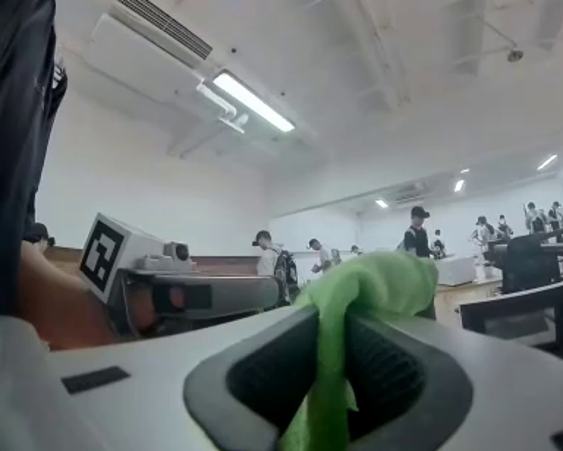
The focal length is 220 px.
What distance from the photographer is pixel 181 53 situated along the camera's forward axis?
1424 millimetres

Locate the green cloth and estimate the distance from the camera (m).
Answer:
(362,283), 0.100 m

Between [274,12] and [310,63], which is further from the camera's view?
[310,63]

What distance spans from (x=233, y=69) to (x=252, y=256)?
9.496 feet

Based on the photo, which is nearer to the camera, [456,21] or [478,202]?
[456,21]

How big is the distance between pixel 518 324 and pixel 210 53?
7.708ft

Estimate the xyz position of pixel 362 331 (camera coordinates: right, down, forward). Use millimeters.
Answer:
(33, 46, 86)

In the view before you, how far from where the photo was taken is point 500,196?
110.18 inches

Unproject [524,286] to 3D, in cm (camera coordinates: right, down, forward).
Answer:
(172.5, 52.9, 101.9)

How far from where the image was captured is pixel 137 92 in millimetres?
2141

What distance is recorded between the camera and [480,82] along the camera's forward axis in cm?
190.2

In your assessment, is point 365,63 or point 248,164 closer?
point 365,63

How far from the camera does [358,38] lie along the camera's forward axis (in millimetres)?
1694

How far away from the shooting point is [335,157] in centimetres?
342.9

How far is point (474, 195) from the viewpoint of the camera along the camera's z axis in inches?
122.43

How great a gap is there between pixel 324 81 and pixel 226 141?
5.755 feet

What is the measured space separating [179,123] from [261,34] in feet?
5.260

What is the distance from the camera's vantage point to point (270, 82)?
2.422 metres
